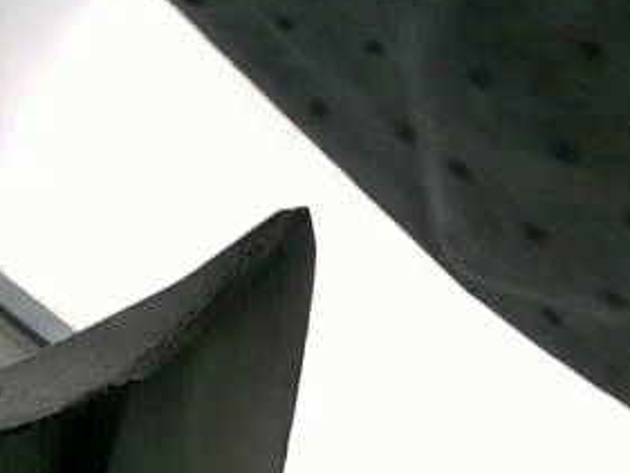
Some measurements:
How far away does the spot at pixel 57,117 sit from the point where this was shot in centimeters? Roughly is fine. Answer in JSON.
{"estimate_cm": 30}
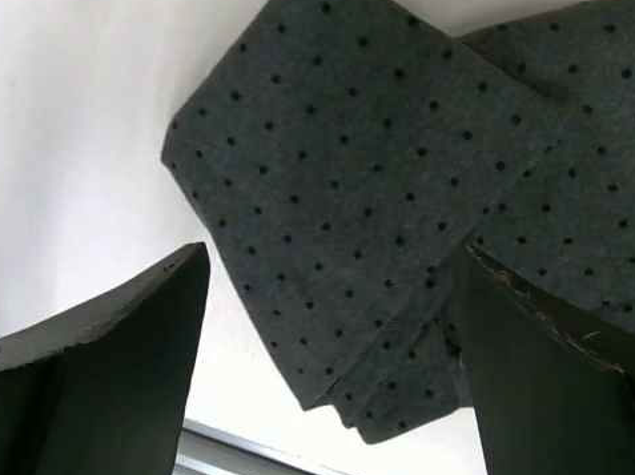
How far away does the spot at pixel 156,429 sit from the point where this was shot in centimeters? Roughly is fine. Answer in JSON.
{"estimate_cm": 12}
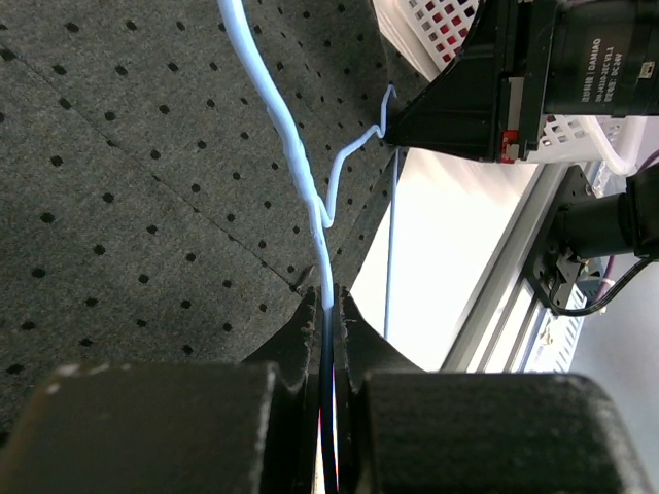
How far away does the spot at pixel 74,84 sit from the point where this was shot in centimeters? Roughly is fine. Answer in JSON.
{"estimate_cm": 17}
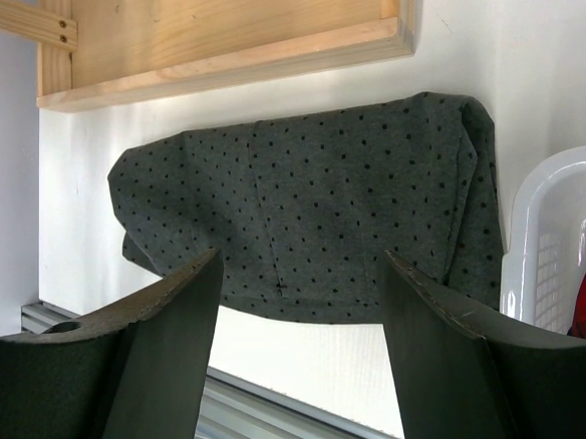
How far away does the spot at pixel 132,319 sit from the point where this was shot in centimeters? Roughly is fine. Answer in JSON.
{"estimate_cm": 8}
